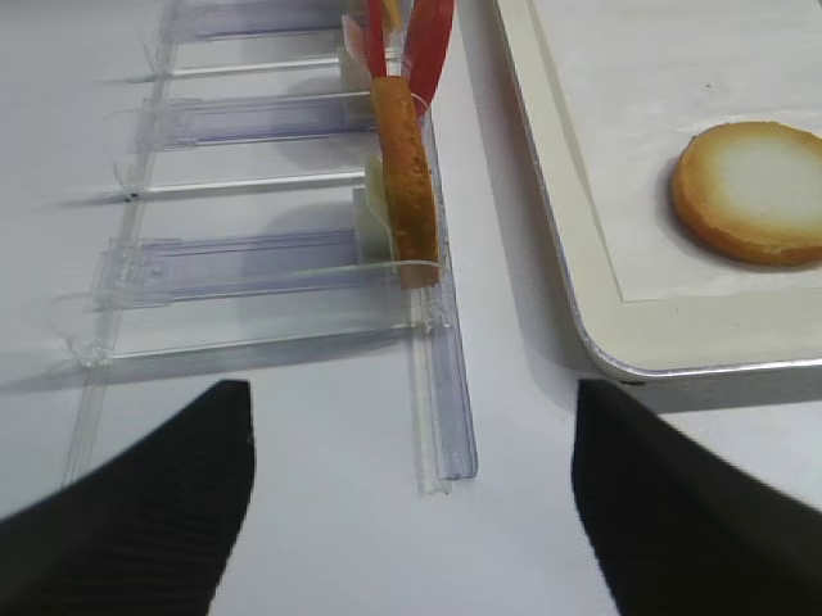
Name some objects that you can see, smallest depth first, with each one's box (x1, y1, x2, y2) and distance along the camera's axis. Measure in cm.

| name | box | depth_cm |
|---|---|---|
| orange-brown breaded stick | [371, 76, 439, 289] | 25.6 |
| beige tray | [496, 0, 822, 381] | 30.9 |
| round brown pastry | [672, 122, 822, 266] | 33.7 |
| red plastic utensil | [366, 0, 387, 78] | 34.6 |
| red plastic utensil | [402, 0, 455, 114] | 34.8 |
| clear acrylic rack | [49, 0, 478, 493] | 35.5 |
| white paper sheet | [533, 0, 822, 302] | 41.3 |

